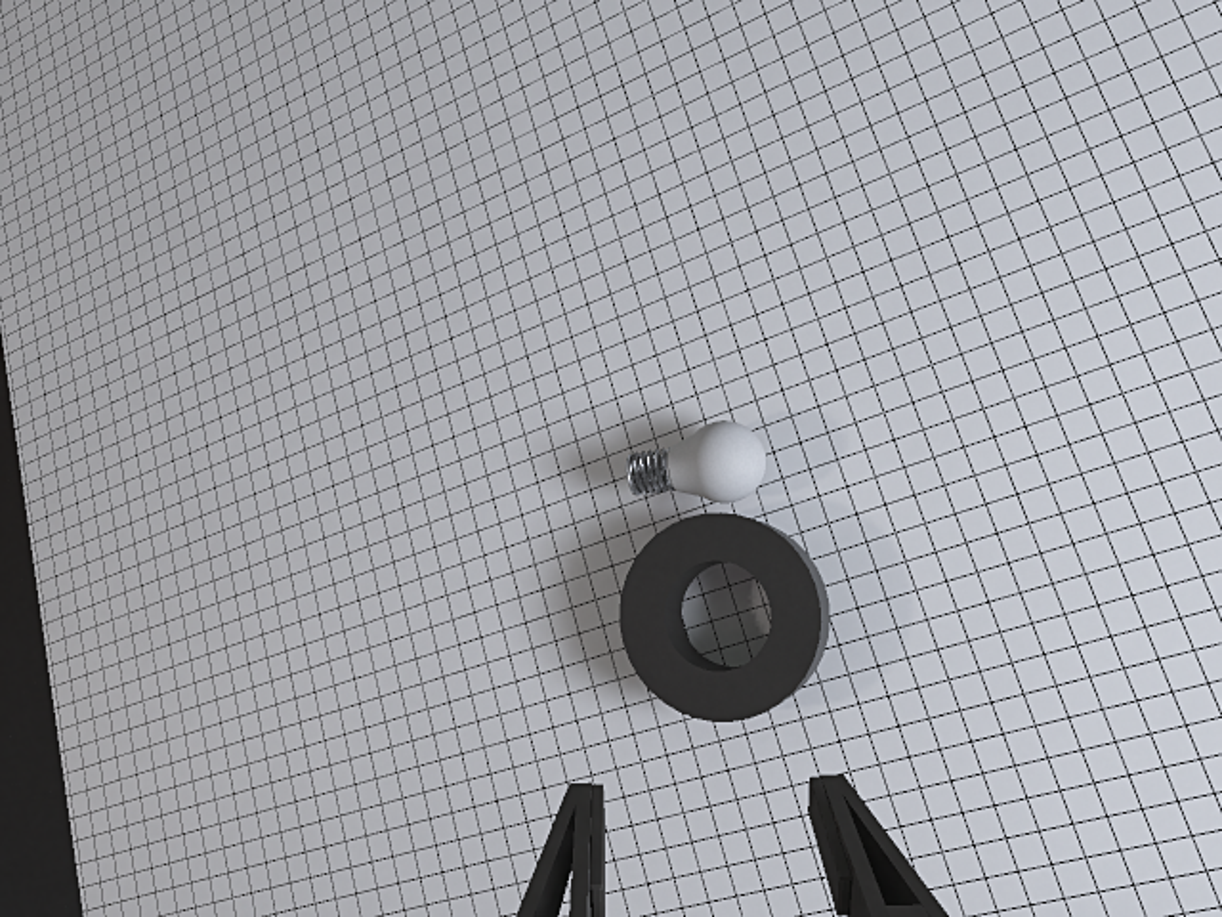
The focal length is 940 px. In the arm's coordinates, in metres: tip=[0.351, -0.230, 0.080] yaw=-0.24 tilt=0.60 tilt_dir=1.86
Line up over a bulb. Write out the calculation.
Bulb: pixel (703, 465)
Spot straight below the gripper: (838, 688)
Gap right in the image ≈ -0.031 m
Gap up in the image ≈ 0.067 m
Image right, in the arm's axes = (cos(yaw), sin(yaw)) = (cos(-0.24), sin(-0.24)) = (0.971, -0.238)
Image up, in the arm's axes = (-sin(yaw), cos(yaw)) = (0.238, 0.971)
Move = gap right · image right + gap up · image up = -0.031 · (0.971, -0.238) + 0.067 · (0.238, 0.971) = (-0.014, 0.072) m
Target = tip + move = (0.351, -0.230) + (-0.014, 0.072) = (0.337, -0.158) m
Length of the move = √((-0.014)² + 0.072²) = 0.073 m
Lined up to begin with (within 0.02 m)? 0.073 ≥ 0.02, so no
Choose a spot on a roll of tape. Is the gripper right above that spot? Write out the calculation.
Roll of tape: pixel (667, 635)
Spot straight below the gripper: (838, 688)
Gap right in the image ≈ -0.046 m
Gap up in the image ≈ 0.017 m
Image right, in the arm's axes = (cos(yaw), sin(yaw)) = (cos(-0.24), sin(-0.24)) = (0.971, -0.238)
Image up, in the arm's axes = (-sin(yaw), cos(yaw)) = (0.238, 0.971)
Move = gap right · image right + gap up · image up = -0.046 · (0.971, -0.238) + 0.017 · (0.238, 0.971) = (-0.041, 0.027) m
Target = tip + move = (0.351, -0.230) + (-0.041, 0.027) = (0.310, -0.203) m
Length of the move = √((-0.041)² + 0.027²) = 0.049 m
Lined up (within 0.02 m)? 0.049 ≥ 0.02, so no
